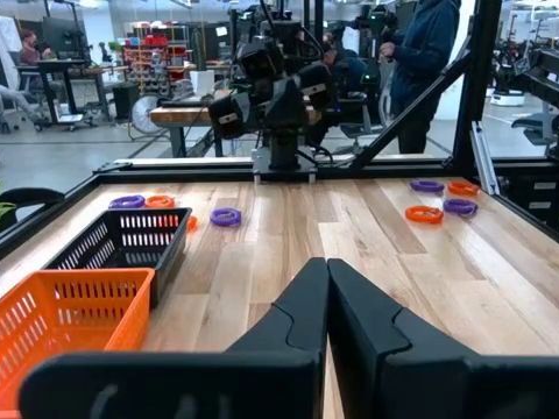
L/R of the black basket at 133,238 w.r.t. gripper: Left
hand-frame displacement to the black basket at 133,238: 22.6 cm to the left, 14.2 cm down, 35.2 cm forward
